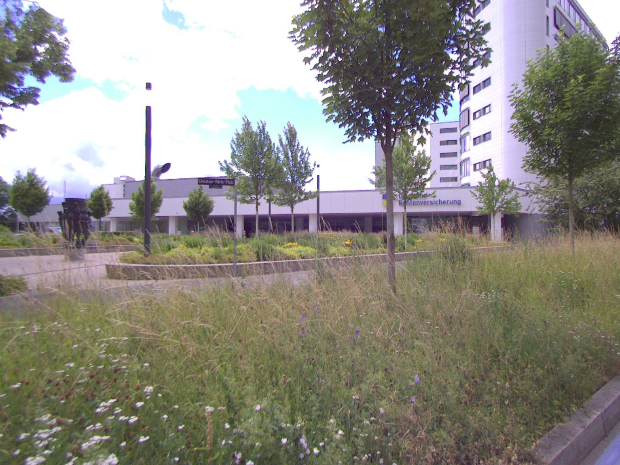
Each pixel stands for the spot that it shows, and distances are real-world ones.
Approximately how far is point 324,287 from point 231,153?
49.8 feet

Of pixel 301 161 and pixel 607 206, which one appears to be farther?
pixel 301 161

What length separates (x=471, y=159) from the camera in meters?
52.6

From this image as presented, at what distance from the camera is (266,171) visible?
20.5m

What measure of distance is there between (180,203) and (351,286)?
48246 mm

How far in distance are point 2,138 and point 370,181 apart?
611 inches

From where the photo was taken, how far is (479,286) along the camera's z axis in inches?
279

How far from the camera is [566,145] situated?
1084cm

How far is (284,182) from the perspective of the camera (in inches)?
892

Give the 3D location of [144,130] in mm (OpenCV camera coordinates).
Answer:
(-5573, -3313, 13582)

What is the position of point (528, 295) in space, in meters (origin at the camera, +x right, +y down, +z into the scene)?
(3.43, 0.95, 6.25)

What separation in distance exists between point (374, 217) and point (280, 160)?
35.0m

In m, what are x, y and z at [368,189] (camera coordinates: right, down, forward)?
(6.42, -4.56, 43.73)

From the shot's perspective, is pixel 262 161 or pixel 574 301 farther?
pixel 262 161

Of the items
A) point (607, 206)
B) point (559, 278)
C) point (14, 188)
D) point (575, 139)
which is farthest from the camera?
point (14, 188)

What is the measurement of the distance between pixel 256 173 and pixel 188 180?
4442 centimetres

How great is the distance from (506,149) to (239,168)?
3701 cm

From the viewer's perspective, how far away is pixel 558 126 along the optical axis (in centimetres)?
1123

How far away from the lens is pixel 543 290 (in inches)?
258

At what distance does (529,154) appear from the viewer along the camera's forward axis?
12.0 meters

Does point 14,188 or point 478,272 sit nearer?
point 478,272

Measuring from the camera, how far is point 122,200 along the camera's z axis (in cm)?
5472

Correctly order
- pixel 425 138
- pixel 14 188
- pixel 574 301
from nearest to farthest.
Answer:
pixel 425 138
pixel 574 301
pixel 14 188
